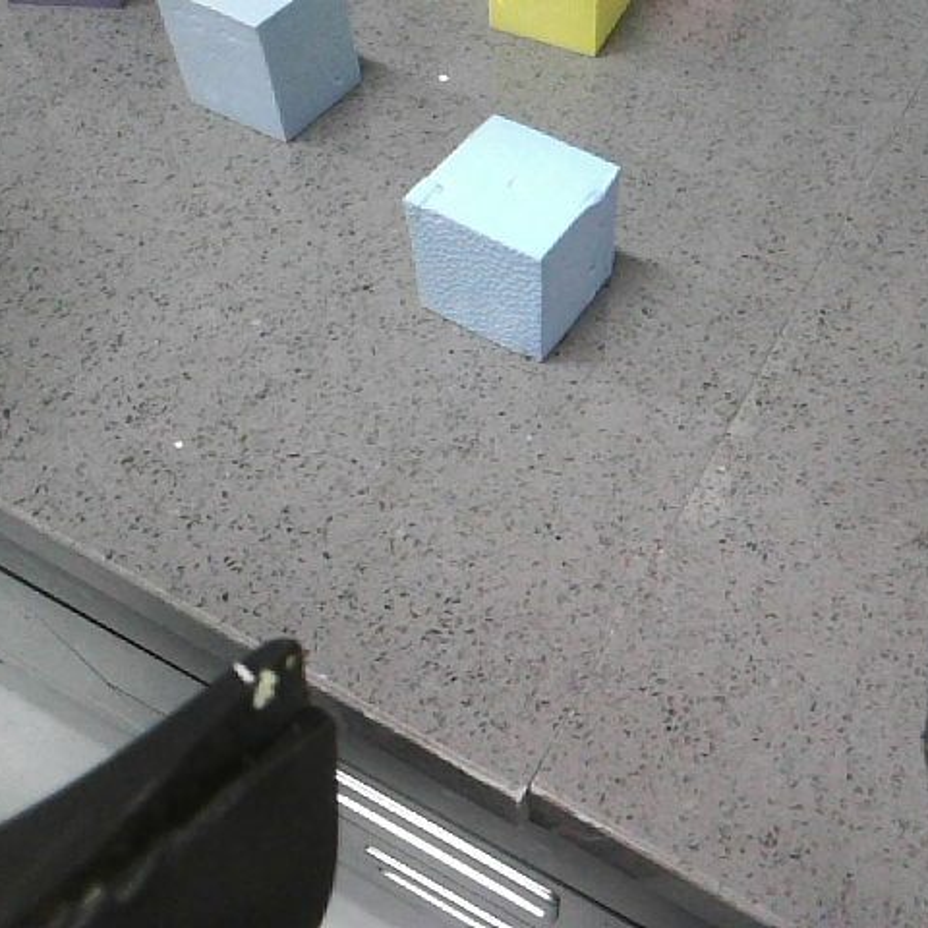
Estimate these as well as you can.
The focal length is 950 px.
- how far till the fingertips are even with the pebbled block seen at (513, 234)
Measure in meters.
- Roughly 0.253 meters.
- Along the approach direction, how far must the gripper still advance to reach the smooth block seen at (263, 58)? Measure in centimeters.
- Roughly 35.4 centimeters.
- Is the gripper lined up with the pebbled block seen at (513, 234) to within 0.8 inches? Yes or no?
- No.
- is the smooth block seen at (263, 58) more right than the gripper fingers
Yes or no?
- No.
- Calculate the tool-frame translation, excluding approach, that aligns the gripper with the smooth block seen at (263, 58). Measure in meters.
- Left by 0.155 meters, up by 0.080 meters.
